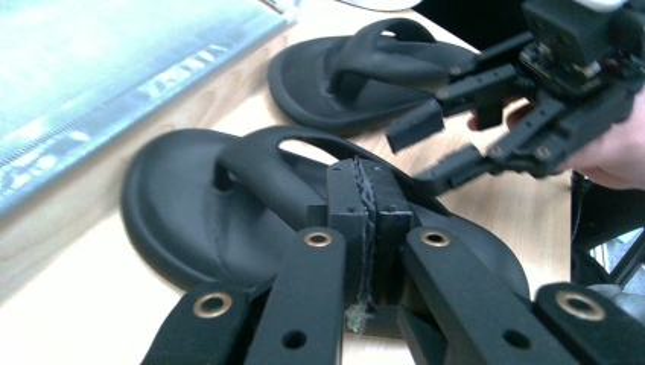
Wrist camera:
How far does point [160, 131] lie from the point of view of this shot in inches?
9.6 in
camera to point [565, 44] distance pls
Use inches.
6.5 in
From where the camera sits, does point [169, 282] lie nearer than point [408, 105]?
yes
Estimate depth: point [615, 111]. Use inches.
6.9 in
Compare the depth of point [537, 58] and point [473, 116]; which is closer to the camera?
point [537, 58]
